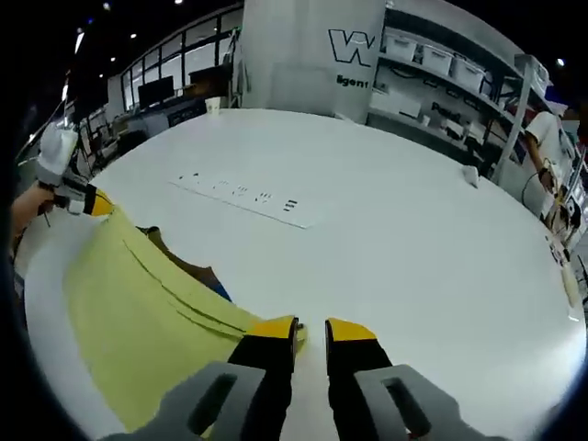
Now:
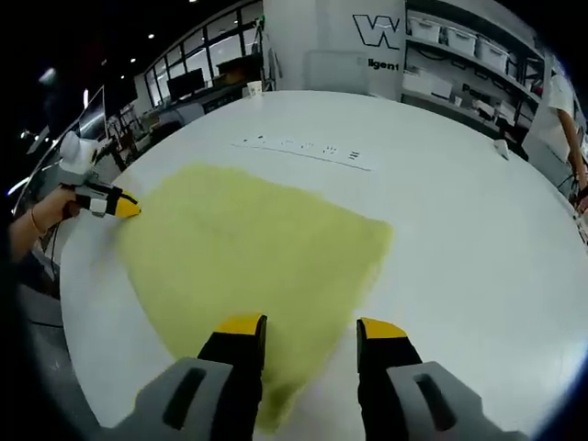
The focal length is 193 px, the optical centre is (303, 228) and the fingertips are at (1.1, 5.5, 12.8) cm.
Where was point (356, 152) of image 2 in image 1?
[293, 200]
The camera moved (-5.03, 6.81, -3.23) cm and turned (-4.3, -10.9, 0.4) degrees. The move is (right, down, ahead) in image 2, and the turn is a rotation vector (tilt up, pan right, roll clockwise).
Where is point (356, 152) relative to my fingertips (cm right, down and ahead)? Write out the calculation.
Match in image 1: (293, 200)
Lens distortion: too large to triangulate
Estimated depth ≈ 30.5 cm
Right of the camera ≈ 9.0 cm
Down from the camera ≈ -13.1 cm
From the fingertips = (right, down, depth) − fingertips = (9.0, -13.1, 30.5) − (1.1, 5.5, 12.8) = (7.9, -18.6, 17.7) cm
Would the fingertips close on that exact spot? no
